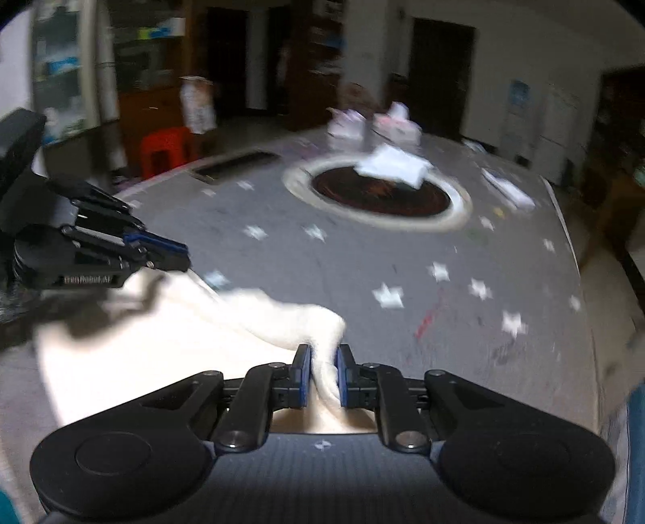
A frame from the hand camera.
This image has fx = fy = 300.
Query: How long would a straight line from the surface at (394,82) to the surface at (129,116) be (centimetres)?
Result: 365.1 centimetres
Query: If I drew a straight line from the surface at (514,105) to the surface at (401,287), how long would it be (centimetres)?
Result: 478.2 centimetres
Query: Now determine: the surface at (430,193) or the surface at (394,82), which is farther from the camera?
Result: The surface at (394,82)
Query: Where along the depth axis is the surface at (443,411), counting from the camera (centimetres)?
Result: 6.8 centimetres
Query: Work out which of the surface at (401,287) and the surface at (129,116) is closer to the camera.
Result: The surface at (401,287)
